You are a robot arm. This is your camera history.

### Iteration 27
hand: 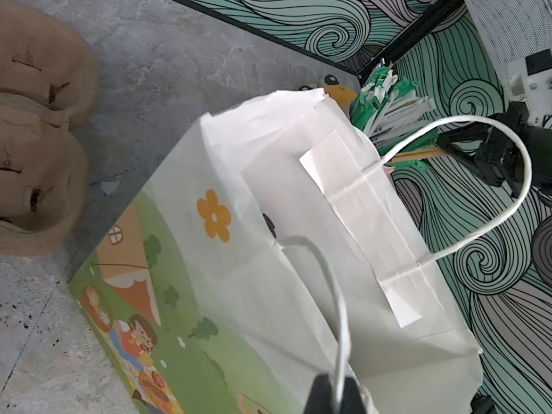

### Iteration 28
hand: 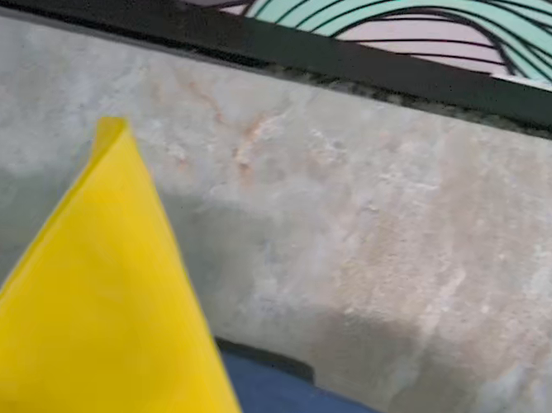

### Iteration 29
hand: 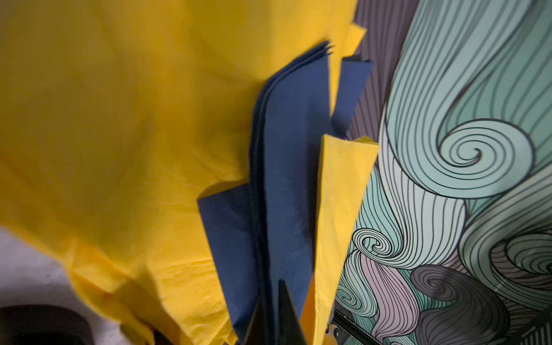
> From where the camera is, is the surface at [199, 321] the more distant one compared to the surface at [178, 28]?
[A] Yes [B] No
A
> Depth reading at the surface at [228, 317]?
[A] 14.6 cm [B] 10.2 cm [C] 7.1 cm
A
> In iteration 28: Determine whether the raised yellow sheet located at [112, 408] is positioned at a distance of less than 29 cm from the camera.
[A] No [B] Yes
B
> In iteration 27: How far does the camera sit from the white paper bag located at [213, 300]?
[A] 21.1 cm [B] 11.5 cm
A
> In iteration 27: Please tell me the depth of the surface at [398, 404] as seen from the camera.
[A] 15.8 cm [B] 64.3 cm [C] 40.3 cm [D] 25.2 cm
D
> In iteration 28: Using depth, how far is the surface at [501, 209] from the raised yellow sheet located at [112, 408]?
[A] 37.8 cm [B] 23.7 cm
B
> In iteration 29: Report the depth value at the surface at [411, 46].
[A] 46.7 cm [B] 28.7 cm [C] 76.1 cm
B
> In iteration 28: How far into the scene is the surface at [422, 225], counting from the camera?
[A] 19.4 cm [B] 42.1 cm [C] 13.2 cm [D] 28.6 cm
D
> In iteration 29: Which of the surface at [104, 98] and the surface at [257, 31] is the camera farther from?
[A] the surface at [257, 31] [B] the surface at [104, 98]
A
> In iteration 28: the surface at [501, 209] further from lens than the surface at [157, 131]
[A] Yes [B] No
A
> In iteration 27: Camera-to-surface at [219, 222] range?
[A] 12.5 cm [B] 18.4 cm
B
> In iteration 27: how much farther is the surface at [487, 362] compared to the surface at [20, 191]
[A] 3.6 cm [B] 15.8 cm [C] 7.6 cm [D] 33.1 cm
D
